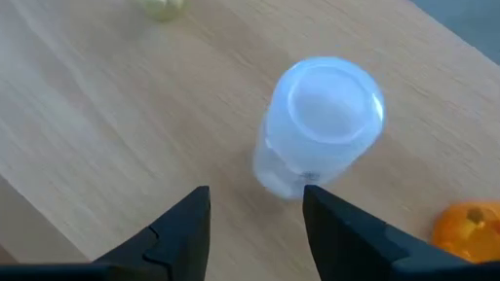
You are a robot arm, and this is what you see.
- Would the gripper have to move left or right to meet the pale blue bottle located at [319, 124]?
= right
- wrist view, how much up or down to line the jaws with the orange bottle located at [475, 229], in inches? No need to be exact.
= down: 1
- How far must I translate sideways so my jaws align with the orange bottle located at [475, 229], in inches? No need to be exact.
= right: 4
